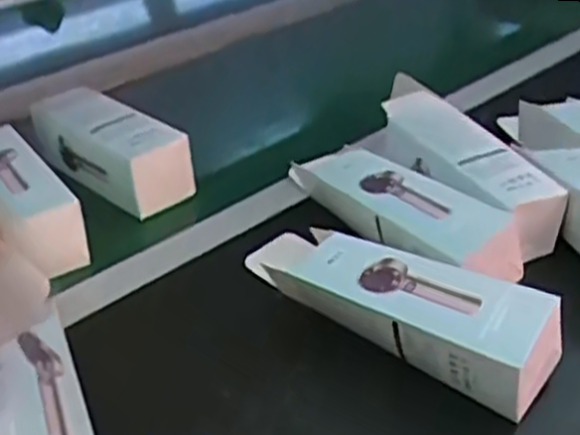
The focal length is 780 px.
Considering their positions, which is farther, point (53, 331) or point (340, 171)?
point (340, 171)

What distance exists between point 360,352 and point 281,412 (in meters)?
0.097

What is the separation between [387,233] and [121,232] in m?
0.242

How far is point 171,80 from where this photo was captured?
1087 mm

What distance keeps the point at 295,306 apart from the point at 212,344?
0.237ft

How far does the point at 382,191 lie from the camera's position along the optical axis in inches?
22.63

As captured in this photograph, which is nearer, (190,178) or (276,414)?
(276,414)

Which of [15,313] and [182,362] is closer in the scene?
[15,313]

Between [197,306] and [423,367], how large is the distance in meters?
0.154

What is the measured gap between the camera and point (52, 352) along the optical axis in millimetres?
443

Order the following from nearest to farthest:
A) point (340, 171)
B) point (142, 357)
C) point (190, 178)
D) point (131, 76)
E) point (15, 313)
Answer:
point (15, 313), point (142, 357), point (340, 171), point (190, 178), point (131, 76)

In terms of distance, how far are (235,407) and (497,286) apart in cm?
17.5

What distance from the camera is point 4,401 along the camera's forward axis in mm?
380

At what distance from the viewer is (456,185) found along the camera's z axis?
0.593m

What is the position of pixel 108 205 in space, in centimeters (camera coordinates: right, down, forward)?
(-15.8, -1.1, 68.6)

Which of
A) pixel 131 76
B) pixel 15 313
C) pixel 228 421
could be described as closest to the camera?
pixel 15 313

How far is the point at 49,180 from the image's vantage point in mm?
608

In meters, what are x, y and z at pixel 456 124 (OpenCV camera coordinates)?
(0.141, -0.078, 0.660)

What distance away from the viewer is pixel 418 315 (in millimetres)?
469

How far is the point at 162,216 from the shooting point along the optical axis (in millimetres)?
682

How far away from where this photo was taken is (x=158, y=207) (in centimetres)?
67.1

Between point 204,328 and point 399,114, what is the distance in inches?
10.38

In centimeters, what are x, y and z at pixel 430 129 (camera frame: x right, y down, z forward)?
(12.2, -7.6, 67.9)
